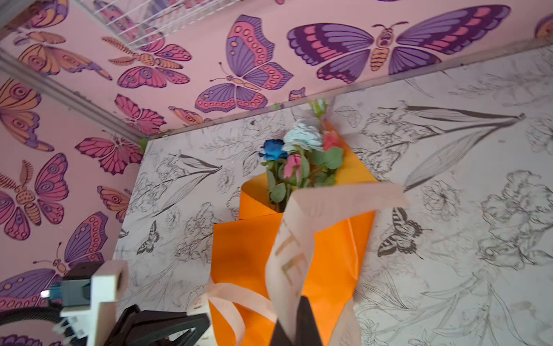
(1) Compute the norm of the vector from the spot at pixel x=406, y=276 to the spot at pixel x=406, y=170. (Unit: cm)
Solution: 16.8 cm.
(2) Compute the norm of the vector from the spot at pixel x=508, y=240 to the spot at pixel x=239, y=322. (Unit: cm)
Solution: 39.8 cm.
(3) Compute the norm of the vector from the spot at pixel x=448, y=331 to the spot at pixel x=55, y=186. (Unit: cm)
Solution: 90.6 cm.
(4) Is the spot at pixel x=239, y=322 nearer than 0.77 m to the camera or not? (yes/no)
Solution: Yes.
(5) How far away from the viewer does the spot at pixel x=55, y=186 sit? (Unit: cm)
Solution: 66.6 cm.
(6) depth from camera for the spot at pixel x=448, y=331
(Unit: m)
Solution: 0.311 m.
